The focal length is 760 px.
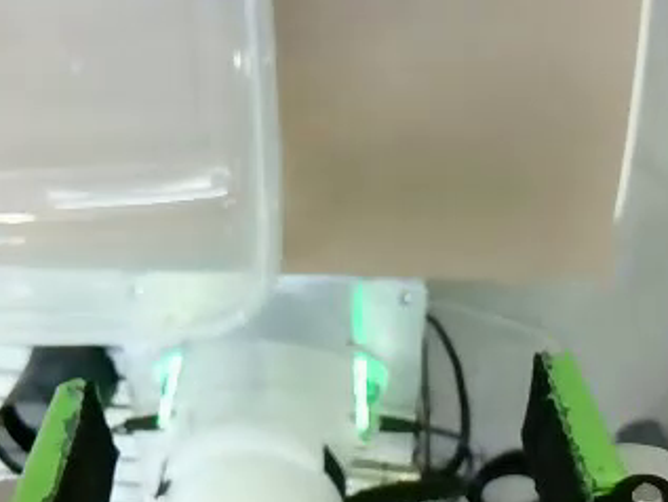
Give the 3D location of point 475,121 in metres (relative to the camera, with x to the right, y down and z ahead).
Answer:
(0.074, -0.067, 0.388)

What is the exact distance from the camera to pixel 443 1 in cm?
36.1

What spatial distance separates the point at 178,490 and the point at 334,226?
0.581 ft

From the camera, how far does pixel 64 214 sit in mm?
406

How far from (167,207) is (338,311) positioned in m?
0.190

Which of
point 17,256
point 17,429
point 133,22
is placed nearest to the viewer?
point 133,22

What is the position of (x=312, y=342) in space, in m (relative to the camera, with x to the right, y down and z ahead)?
(-0.015, 0.067, 0.552)

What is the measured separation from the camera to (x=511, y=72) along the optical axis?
1.238 feet

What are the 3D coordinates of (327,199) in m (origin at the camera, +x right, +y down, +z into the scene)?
(-0.003, -0.027, 0.406)

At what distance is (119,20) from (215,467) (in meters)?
0.251

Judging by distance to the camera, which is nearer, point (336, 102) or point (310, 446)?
point (336, 102)

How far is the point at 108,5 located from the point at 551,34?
0.738ft

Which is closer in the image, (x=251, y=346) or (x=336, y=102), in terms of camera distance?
(x=336, y=102)

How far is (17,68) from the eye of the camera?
371 mm

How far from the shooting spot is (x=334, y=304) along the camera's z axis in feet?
1.818

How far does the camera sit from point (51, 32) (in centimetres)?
36.3

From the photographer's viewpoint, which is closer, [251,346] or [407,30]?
[407,30]

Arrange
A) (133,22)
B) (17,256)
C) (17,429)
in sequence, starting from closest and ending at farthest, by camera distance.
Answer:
1. (133,22)
2. (17,256)
3. (17,429)

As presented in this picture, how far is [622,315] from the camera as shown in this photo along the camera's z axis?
1.458 m

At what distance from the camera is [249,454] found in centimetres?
43.1

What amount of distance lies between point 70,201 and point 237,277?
0.103 meters

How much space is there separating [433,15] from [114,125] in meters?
0.173

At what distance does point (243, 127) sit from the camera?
38.6 centimetres
